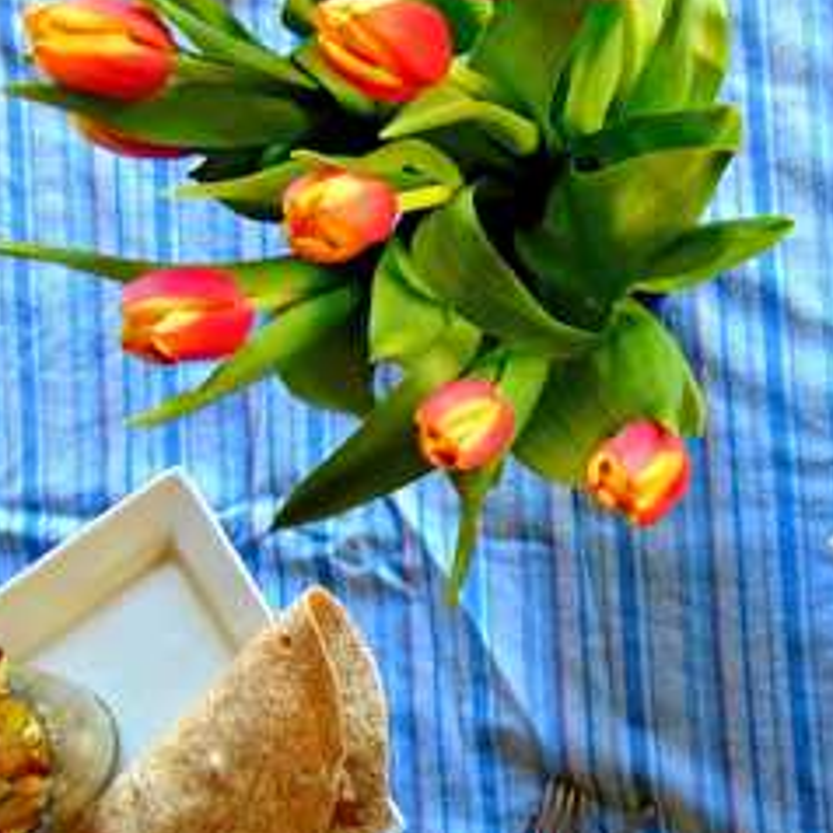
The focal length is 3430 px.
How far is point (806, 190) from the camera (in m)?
1.274
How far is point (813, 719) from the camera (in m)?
1.270
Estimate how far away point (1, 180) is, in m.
1.308
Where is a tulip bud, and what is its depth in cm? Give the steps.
Location: (103, 47)
Edge pixels: (26, 22), (173, 68)
Apparent size = sqrt((173 - 26)^2 + (68 - 22)^2) = 154 px
True size: about 4.4 cm
Depth = focal length * true size / apparent size = 3430 * 4.4 / 154 = 98.0 cm
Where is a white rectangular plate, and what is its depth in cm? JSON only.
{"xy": [117, 614], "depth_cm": 127.3}
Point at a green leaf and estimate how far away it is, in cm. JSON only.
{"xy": [250, 274], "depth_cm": 102.9}
